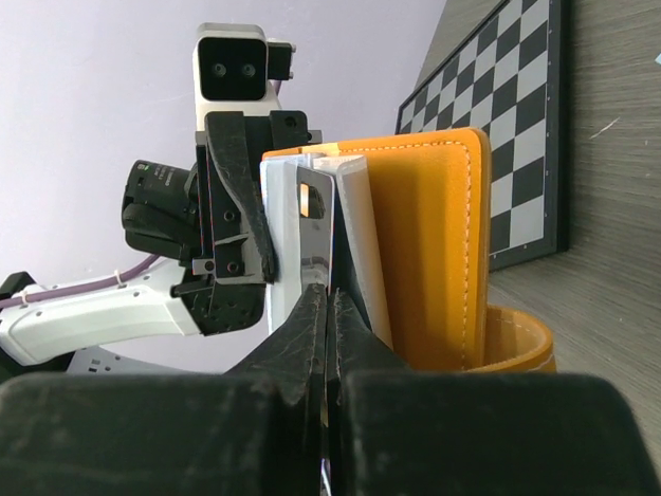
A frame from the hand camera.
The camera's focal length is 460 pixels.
The orange cover seen at (430, 254): nearer than 7.6 centimeters to the end effector's fingertips?
=> yep
